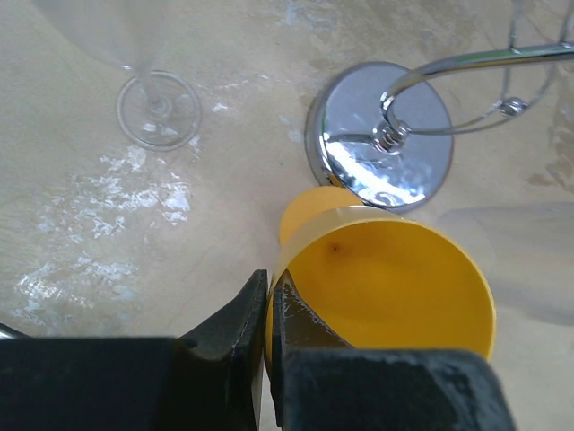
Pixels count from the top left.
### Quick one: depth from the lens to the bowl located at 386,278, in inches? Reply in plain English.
Looking through the camera, the bowl located at 386,278 is about 7.6 in away.

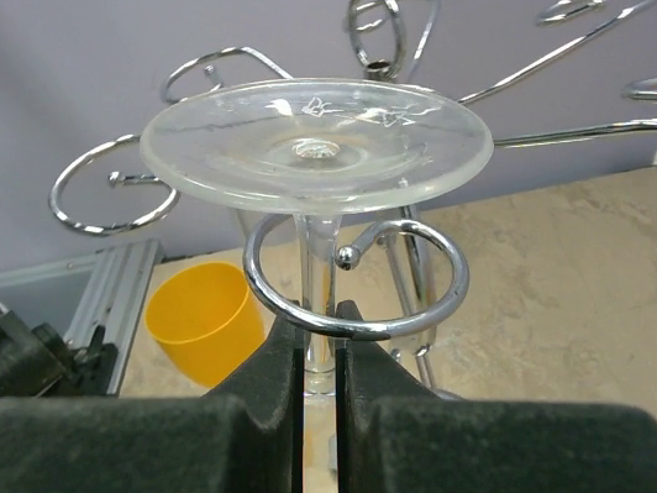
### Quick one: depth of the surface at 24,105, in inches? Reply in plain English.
Looking through the camera, the surface at 24,105 is about 23.1 in away.

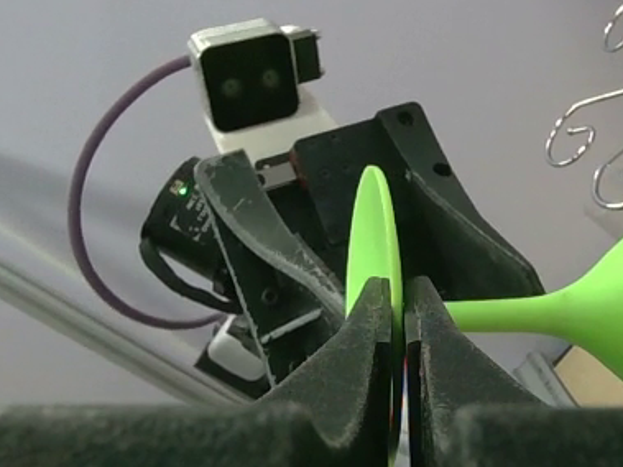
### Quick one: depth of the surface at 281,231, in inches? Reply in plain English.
Looking through the camera, the surface at 281,231 is about 9.5 in away.

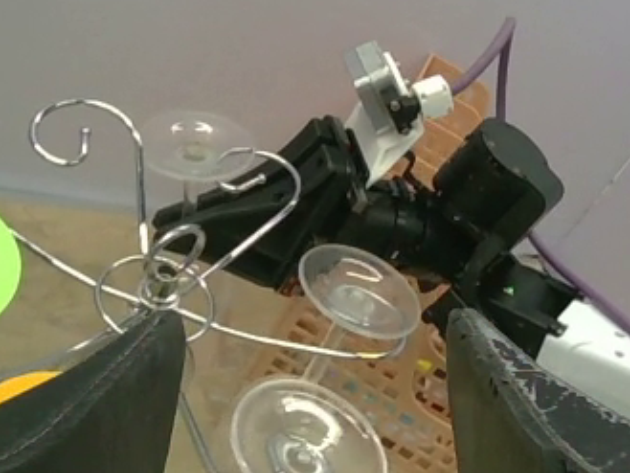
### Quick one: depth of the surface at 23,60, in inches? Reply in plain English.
Looking through the camera, the surface at 23,60 is about 28.9 in away.

